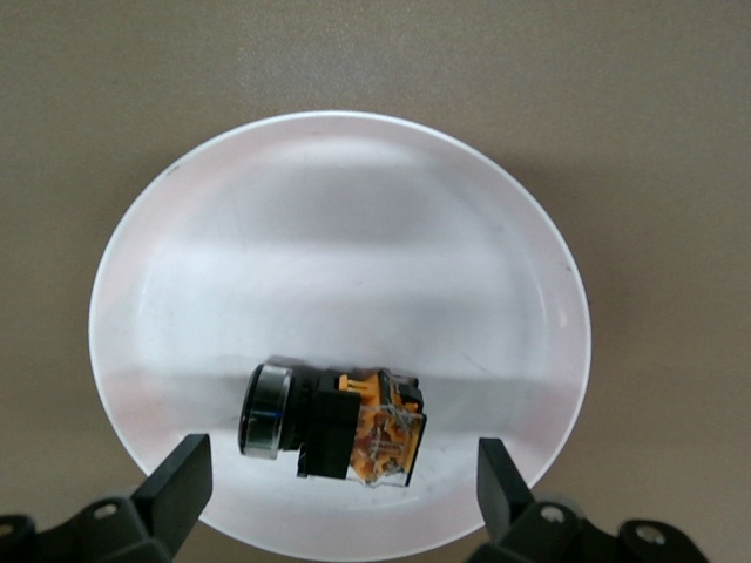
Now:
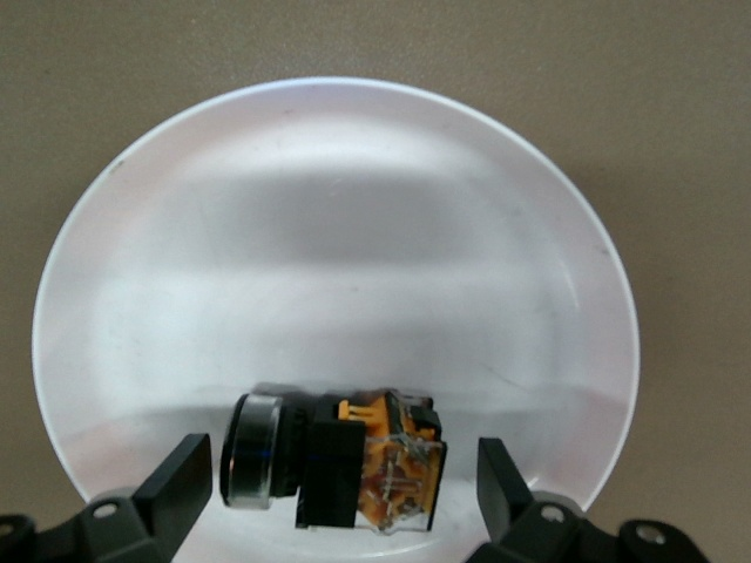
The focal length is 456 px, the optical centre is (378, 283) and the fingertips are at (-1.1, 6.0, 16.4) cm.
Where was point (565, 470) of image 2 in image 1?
[524, 449]
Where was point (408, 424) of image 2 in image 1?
[396, 398]
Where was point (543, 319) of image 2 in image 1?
[515, 320]
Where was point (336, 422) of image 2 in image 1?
[337, 392]
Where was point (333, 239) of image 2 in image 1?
[344, 240]
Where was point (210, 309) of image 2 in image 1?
[236, 290]
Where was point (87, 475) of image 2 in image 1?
[122, 420]
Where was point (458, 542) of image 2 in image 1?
[431, 502]
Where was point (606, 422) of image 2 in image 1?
[560, 412]
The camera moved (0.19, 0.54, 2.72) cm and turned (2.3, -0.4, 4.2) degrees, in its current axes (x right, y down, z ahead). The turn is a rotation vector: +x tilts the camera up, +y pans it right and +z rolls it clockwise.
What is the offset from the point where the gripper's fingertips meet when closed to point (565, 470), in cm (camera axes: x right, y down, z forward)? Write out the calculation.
In image 1: (524, 449)
Lens distortion: small
With the camera's turn undone = (524, 449) rotated by (-2.3, 0.4, -4.2) degrees = (542, 459)
Disparity in x = 542 - 565 = -23 px
Pixels from centre = 542 - 378 = 164 px
Depth = (focal length · move right - pixels from centre · move ahead) / disparity = (456 · 0.19 - 164 · 2.72) / (-23) = (86.64 - 446.08) / (-23) = -359.44 / (-23) = 15.6 cm
Right of the camera = (x - centre x) · depth / focal length = (565 - 378) · 15.6 / 456 = 6.4 cm
Down from the camera = (y - centre y) · depth / focal length = (470 - 283) · 15.6 / 456 = 6.4 cm
From the fingertips = (right, down, depth) - fingertips = (6.4, 6.4, 15.6) - (-1.1, 6.0, 16.4) = (7.5, 0.4, -0.8) cm
Between the fingers? no
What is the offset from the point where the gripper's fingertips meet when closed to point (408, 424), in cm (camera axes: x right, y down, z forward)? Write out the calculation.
In image 1: (396, 398)
Lens distortion: small
With the camera's turn undone = (396, 398) rotated by (-2.3, 0.4, -4.2) degrees = (409, 416)
Disparity in y = 416 - 424 = -8 px, too small to triangulate
Depth by eye ≈ 14.4 cm
Right of the camera = (x - centre x) · depth / focal length = (408 - 378) · 14.4 / 456 = 0.9 cm
Down from the camera = (y - centre y) · depth / focal length = (424 - 283) · 14.4 / 456 = 4.5 cm
From the fingertips = (right, down, depth) - fingertips = (0.9, 4.5, 14.4) - (-1.1, 6.0, 16.4) = (2.0, -1.5, -2.0) cm
Between the fingers? maybe
